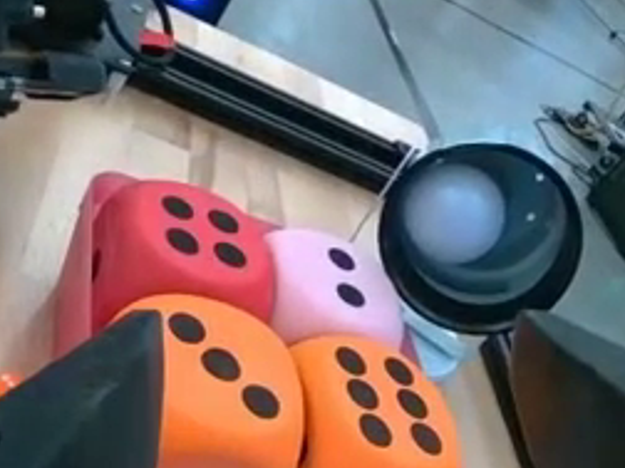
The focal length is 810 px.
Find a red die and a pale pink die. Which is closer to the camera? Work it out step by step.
Red die: at (182, 246), depth ≈ 37.6 cm
Pale pink die: at (336, 288), depth ≈ 41.6 cm
Compare the depths: 37.6 < 41.6
Closer: red die
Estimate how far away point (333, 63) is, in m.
3.243
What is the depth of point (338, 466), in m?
0.333
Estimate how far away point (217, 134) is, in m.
0.654
